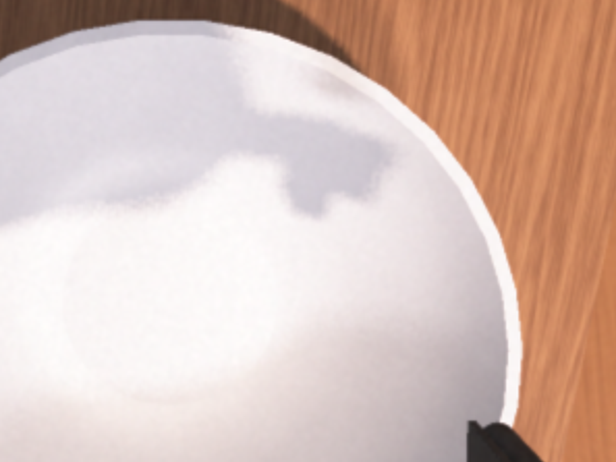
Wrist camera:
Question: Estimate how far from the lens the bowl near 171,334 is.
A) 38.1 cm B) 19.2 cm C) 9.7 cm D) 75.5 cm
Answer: B

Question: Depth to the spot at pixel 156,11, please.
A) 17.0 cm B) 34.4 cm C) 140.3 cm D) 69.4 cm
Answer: A

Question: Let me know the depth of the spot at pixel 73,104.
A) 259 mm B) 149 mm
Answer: B

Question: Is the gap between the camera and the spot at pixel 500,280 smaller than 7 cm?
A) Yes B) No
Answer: B

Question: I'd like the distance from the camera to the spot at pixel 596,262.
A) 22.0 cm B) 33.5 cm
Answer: A

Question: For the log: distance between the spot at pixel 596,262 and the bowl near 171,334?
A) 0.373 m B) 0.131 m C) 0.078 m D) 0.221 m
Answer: B

